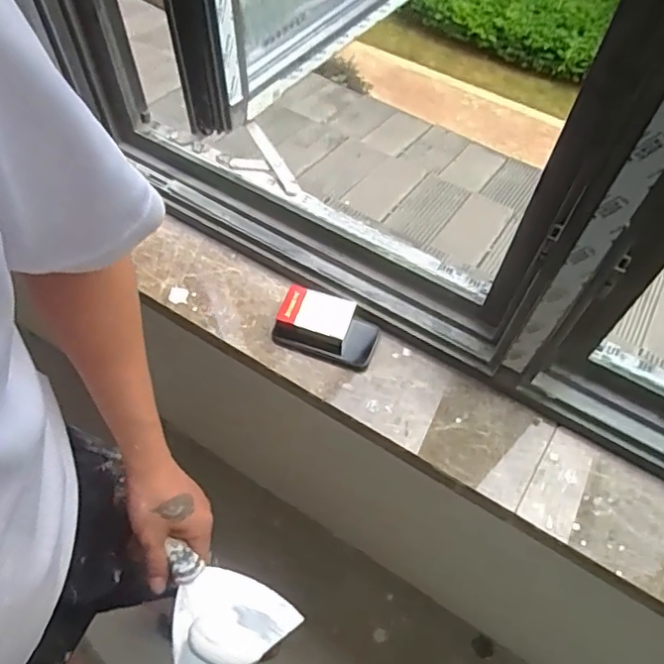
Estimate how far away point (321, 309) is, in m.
0.73
